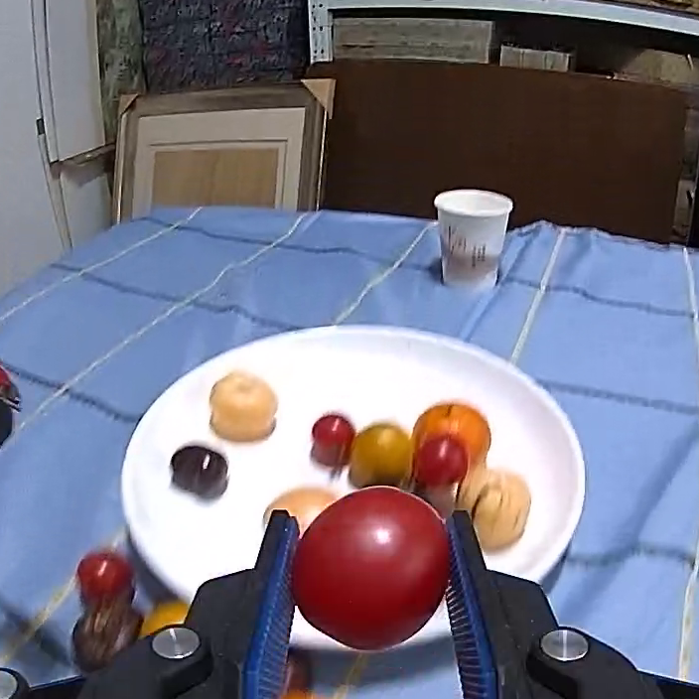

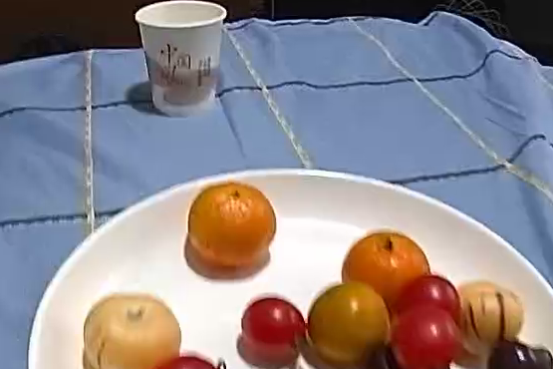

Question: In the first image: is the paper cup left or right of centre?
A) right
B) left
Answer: A

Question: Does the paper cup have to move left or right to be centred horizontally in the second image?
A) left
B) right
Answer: B

